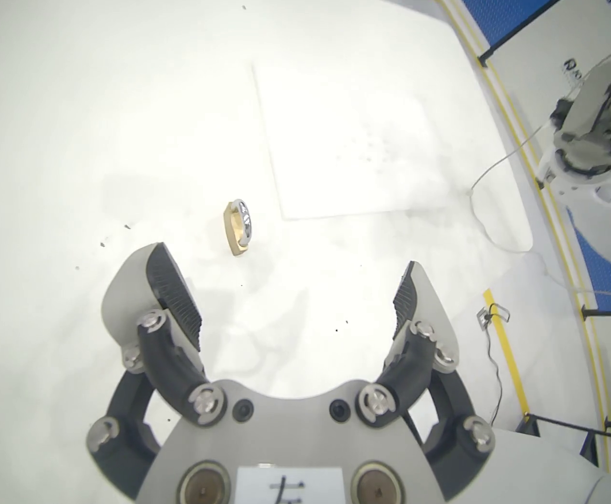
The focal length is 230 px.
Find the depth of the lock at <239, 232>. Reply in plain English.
About 202 mm from the camera.
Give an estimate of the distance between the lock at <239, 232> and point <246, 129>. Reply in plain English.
Around 129 mm, point to point.
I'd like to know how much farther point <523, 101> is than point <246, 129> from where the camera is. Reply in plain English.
Just about 1871 mm.
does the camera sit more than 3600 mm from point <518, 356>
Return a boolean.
False
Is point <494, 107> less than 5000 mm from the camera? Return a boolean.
True
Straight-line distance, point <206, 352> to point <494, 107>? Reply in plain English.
approx 3187 mm
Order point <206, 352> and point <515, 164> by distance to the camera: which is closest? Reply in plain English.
The nearer one is point <206, 352>.
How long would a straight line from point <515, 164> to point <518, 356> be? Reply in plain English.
Close to 1730 mm.
